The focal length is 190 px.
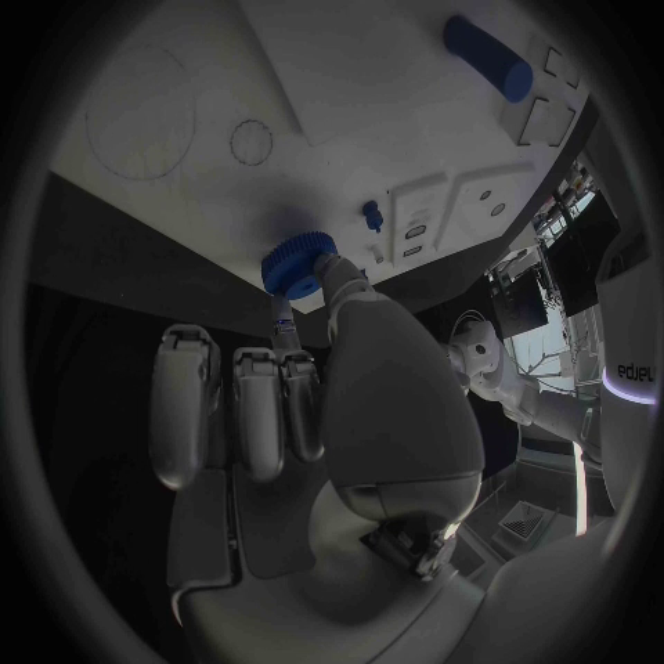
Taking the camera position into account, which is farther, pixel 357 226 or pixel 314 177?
pixel 357 226

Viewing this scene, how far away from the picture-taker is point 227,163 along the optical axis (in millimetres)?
80

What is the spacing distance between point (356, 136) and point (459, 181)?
0.356ft

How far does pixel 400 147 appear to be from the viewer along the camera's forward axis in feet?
0.315

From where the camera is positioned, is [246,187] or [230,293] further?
[230,293]

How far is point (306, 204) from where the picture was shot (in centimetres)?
12.6

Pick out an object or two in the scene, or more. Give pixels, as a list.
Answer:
- wheel [295,264]
- board [388,125]

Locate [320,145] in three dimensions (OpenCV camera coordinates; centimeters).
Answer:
(-0.4, -8.6, 8.8)

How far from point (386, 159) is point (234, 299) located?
0.671 ft

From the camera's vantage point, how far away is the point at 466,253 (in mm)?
275

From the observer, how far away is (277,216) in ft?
0.418

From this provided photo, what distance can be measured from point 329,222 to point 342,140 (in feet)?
0.209

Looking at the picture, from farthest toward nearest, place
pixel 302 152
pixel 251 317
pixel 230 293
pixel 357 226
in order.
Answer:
pixel 251 317
pixel 230 293
pixel 357 226
pixel 302 152

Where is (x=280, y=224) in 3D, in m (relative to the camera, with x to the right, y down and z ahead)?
(-0.038, -0.067, 0.136)

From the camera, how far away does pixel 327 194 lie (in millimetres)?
122

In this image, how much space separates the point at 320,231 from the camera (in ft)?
0.513

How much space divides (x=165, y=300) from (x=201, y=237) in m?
0.107

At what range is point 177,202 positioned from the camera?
8.4 cm
